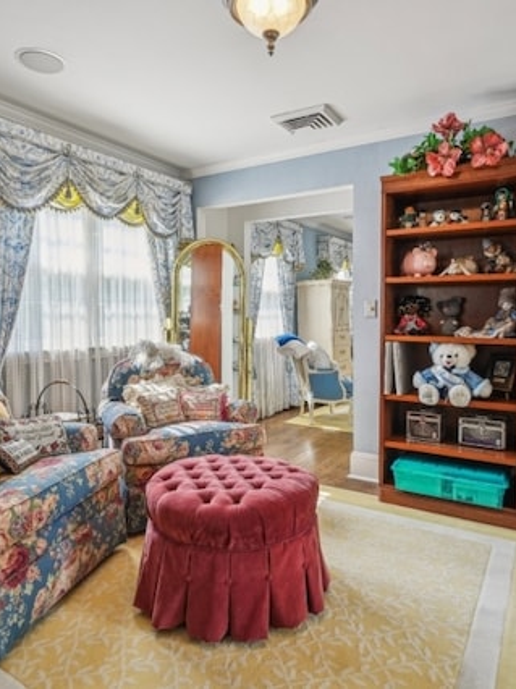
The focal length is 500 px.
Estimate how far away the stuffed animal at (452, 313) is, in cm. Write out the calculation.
Opposite edges: (452, 296), (451, 335)
Physical span ≈ 25.6 cm
Span in pixels = √((452 - 451)² + (335 - 296)²) = 39 px
Depth = focal length · physical span / span in pixels = 500 · 25.6 / 39 = 328.2 cm
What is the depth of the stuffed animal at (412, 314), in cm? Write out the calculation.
Opposite edges: (412, 294), (412, 334)
Physical span ≈ 26.9 cm
Span in pixels = 334 - 294 = 40 px
Depth = focal length · physical span / span in pixels = 500 · 26.9 / 40 = 336.2 cm
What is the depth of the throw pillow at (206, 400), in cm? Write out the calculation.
Opposite edges: (180, 402), (227, 402)
Physical span ≈ 30.7 cm
Span in pixels = 227 - 180 = 47 px
Depth = focal length · physical span / span in pixels = 500 · 30.7 / 47 = 326.6 cm
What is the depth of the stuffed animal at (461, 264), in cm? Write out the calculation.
Opposite edges: (440, 272), (478, 272)
Physical span ≈ 23.3 cm
Span in pixels = 478 - 440 = 38 px
Depth = focal length · physical span / span in pixels = 500 · 23.3 / 38 = 306.6 cm
